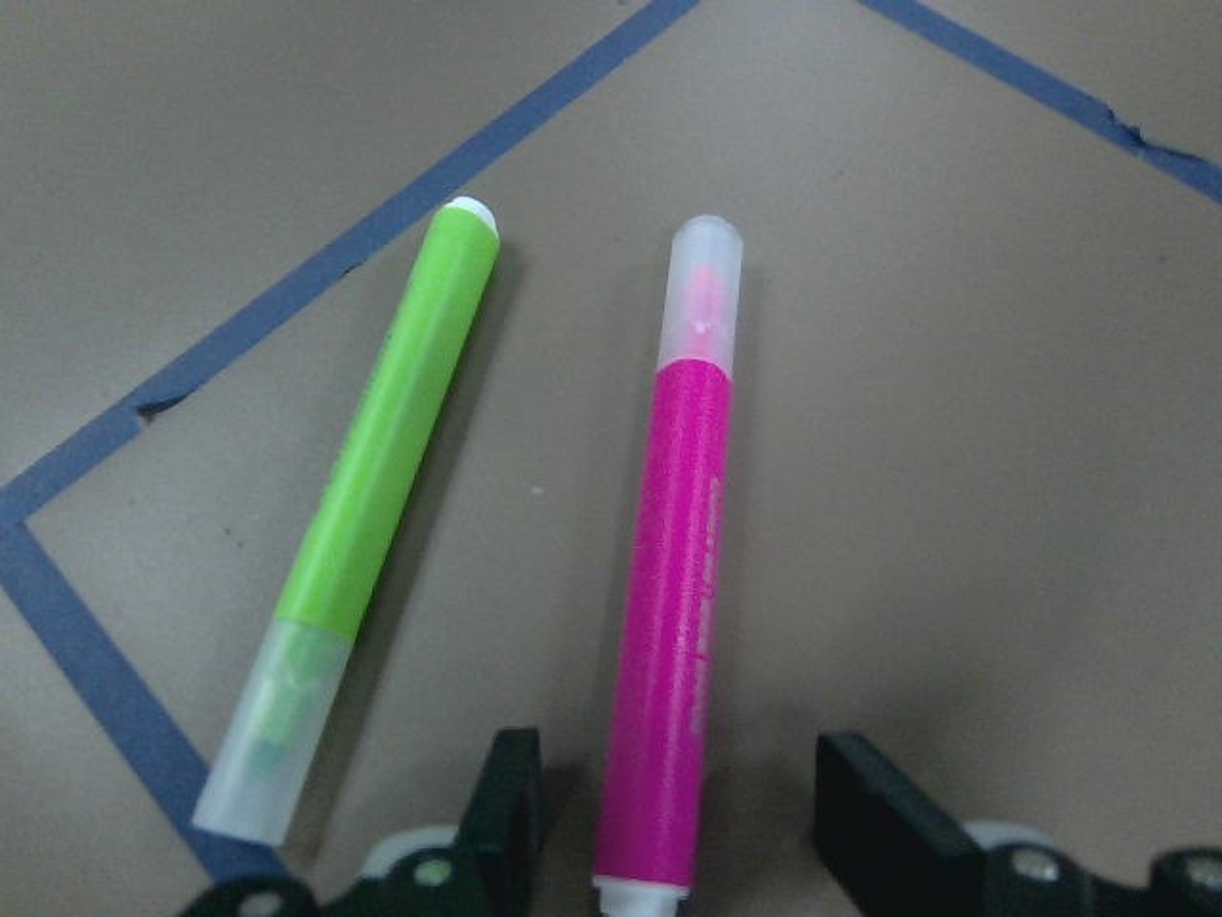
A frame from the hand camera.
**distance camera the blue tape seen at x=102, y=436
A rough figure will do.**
19 centimeters.

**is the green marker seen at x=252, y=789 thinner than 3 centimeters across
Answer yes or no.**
Yes.

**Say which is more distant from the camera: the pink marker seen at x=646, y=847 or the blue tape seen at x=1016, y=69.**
The blue tape.

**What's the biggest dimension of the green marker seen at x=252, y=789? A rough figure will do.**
13 centimeters.

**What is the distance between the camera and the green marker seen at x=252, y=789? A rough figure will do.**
15 centimeters.

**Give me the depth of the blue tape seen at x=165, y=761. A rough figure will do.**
16 centimeters.

